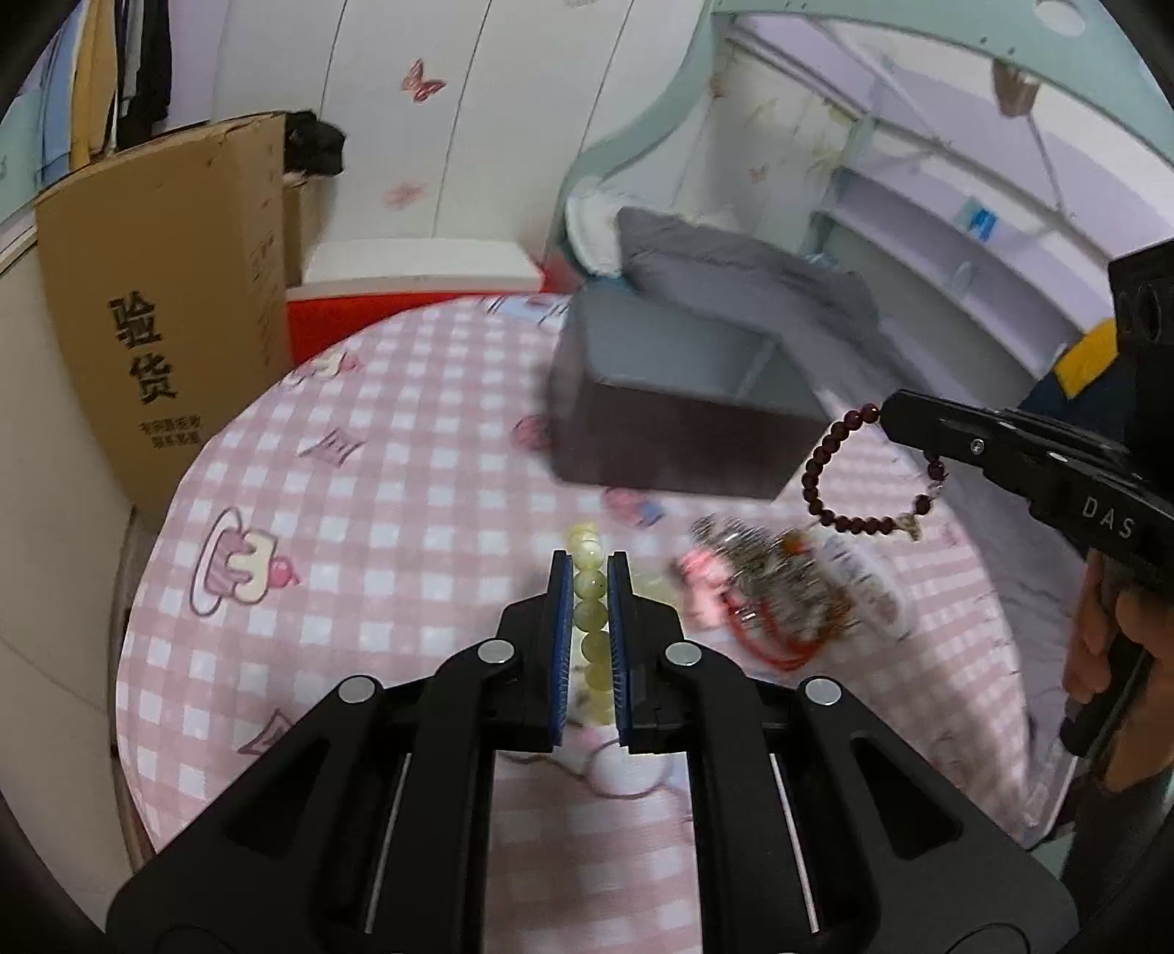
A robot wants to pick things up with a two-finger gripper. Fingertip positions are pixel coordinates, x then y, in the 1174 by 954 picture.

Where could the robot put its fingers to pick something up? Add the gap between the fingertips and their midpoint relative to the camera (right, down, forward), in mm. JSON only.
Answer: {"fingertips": [[765, 555], [811, 545]], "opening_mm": 39, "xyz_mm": [111, 54, 232]}

